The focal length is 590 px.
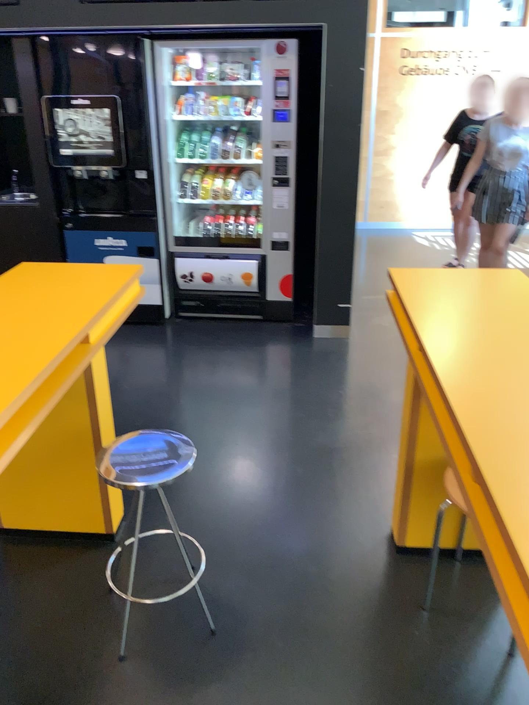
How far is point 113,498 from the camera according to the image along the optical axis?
2129 mm

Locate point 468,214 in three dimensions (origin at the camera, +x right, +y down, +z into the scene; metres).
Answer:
(1.50, -0.95, 4.30)

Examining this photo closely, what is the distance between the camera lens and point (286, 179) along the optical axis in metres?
3.87

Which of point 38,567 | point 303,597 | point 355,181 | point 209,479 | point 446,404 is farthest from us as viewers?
point 355,181

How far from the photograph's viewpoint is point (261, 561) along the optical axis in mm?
2096

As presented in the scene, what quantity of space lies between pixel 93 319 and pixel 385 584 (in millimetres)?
1334

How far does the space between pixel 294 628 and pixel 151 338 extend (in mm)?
2491

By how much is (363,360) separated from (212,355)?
3.13 feet

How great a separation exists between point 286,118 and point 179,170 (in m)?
0.84

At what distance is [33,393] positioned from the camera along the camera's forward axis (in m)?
1.53

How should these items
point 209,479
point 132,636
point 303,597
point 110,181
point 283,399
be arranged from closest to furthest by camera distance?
1. point 132,636
2. point 303,597
3. point 209,479
4. point 283,399
5. point 110,181

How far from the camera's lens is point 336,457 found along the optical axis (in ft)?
8.82

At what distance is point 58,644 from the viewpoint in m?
1.77

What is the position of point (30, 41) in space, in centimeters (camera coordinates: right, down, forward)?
(-141, -183, 354)

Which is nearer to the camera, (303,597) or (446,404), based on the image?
(446,404)

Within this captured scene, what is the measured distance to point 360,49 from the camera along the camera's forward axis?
3318 mm

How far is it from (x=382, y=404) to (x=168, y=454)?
174 cm

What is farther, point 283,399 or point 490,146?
point 490,146

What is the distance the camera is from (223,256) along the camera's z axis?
4.09 meters

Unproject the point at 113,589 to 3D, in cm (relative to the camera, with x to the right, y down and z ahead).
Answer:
(-45, 74, 177)

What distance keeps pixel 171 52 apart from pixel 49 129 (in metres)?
0.90

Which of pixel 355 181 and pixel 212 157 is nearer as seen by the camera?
pixel 355 181

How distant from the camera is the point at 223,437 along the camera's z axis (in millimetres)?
2840
